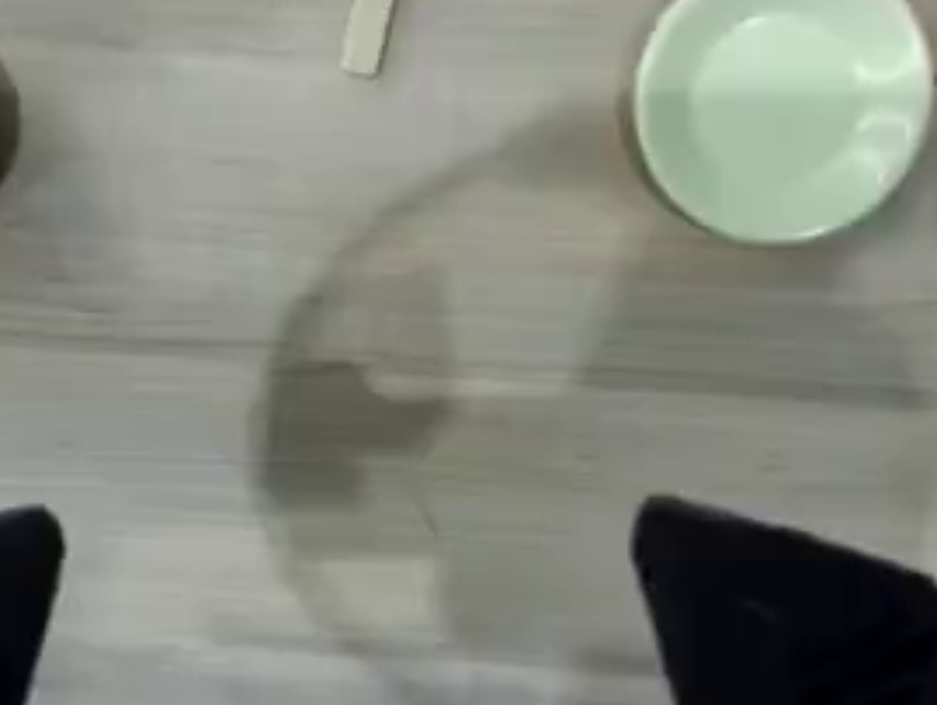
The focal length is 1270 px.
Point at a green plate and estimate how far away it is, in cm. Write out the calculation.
Location: (782, 95)
Opposite edges: (636, 95), (931, 95)
Size in the image = 931 − 636 = 295 px
Actual size ≈ 7.9 cm
Depth = focal length × actual size / size in the image = 1270 × 7.9 / 295 = 34.0 cm
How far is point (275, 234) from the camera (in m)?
0.379
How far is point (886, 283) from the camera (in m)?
0.364
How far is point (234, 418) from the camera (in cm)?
38.9
